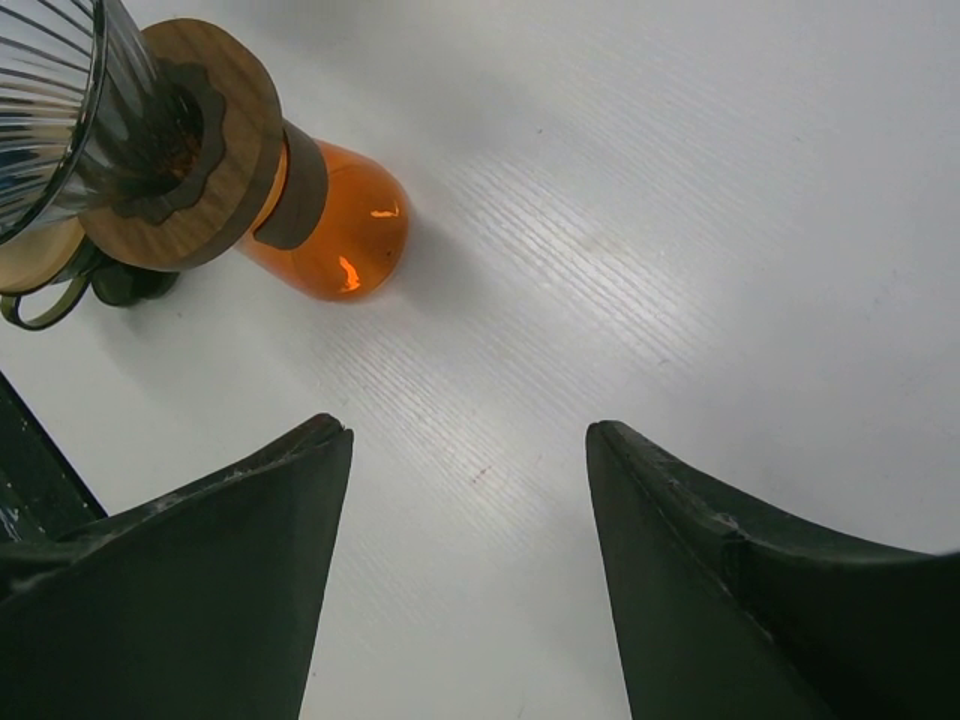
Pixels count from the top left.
the orange carafe at (333, 225) depth along approach from the fingertips ... 15.5 cm
fingertip-to-orange carafe at (333, 225) lateral offset ... left: 6.9 cm
